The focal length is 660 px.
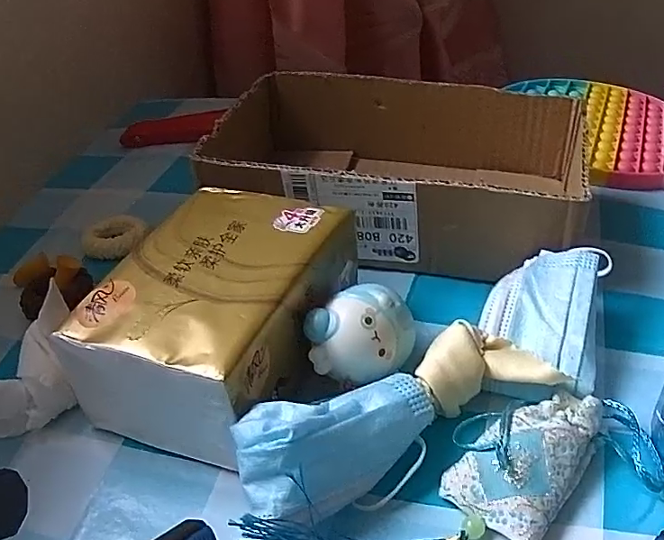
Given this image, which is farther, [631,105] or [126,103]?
[126,103]

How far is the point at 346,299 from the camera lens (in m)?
0.306

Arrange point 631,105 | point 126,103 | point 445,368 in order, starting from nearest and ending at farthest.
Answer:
point 445,368, point 631,105, point 126,103

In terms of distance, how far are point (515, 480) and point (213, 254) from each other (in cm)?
17.0

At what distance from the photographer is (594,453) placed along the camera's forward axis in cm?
27.5

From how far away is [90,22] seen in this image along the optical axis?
56.3 centimetres

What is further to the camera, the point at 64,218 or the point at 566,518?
the point at 64,218

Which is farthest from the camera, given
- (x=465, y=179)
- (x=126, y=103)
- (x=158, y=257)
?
(x=126, y=103)

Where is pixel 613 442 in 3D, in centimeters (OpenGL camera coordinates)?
(12.6, -7.6, -27.7)

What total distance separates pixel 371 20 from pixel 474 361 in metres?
0.535

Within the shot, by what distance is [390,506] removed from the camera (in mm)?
264

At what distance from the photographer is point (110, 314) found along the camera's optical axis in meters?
0.285

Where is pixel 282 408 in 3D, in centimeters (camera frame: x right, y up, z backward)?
(-1.9, -5.2, -25.1)

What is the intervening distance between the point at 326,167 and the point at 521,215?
0.595 ft

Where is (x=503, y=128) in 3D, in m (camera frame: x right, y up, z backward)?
(0.116, 0.101, -0.454)

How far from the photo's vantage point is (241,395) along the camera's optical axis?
0.262 metres

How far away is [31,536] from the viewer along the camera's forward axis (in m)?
0.263

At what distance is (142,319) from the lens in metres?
0.280

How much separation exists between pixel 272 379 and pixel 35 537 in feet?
0.429

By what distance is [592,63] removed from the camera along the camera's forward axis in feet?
3.747

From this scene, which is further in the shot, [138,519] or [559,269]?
[559,269]

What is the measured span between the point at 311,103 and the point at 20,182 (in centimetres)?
24.5

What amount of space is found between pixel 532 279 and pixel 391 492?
0.132 metres
